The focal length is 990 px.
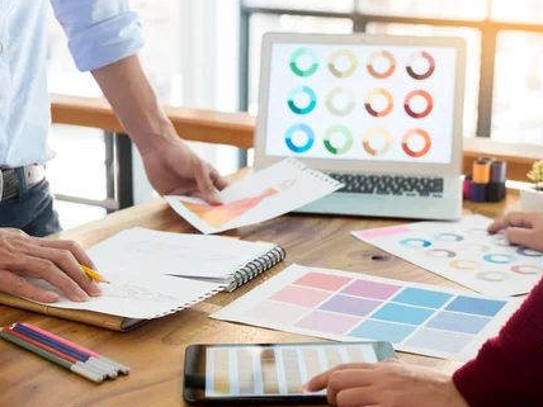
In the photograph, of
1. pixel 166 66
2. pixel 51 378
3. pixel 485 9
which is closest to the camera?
pixel 51 378

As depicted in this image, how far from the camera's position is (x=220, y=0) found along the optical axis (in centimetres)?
496

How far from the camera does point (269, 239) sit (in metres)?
1.61

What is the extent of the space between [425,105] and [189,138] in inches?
31.1

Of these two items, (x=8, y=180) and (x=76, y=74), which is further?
(x=76, y=74)

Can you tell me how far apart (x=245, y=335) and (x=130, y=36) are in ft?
2.60

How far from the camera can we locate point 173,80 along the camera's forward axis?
5406 mm

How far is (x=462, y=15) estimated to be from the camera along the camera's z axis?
4621mm

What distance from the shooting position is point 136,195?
242cm

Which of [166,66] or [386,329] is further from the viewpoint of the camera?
[166,66]

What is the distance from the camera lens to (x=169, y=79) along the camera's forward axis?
5.43 meters

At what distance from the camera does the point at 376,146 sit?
1844 mm

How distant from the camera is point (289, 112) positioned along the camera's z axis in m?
1.87

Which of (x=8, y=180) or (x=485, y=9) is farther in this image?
(x=485, y=9)

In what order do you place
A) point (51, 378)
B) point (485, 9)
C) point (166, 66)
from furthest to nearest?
point (166, 66)
point (485, 9)
point (51, 378)

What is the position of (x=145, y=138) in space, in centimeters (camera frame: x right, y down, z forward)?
(-23, -12, 181)

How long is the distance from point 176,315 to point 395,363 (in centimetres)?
34

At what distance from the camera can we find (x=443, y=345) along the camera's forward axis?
1.19 metres

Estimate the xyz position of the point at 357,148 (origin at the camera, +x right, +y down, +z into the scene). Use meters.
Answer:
(0.16, -0.10, 1.85)

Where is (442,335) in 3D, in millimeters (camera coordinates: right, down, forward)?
(210, 162, 1218)

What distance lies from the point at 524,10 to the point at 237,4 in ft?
4.80

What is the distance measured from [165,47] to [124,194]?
3129mm

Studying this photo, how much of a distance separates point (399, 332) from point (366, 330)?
0.13ft
